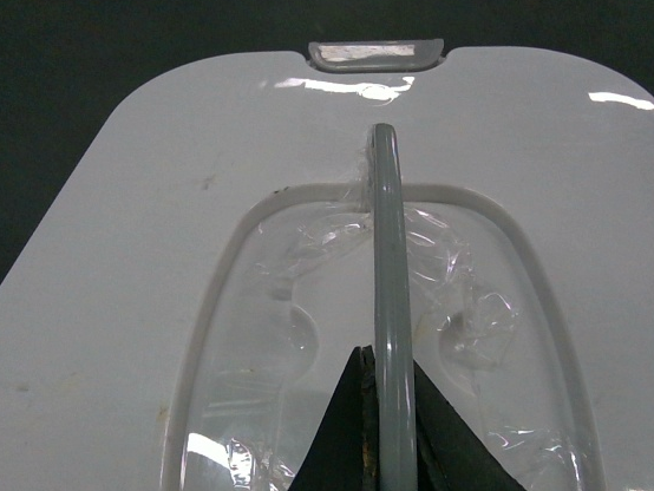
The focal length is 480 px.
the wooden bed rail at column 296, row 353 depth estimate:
no wooden bed rail in view
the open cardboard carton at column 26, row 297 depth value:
not in view
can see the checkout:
no
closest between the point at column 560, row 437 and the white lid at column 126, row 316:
the point at column 560, row 437
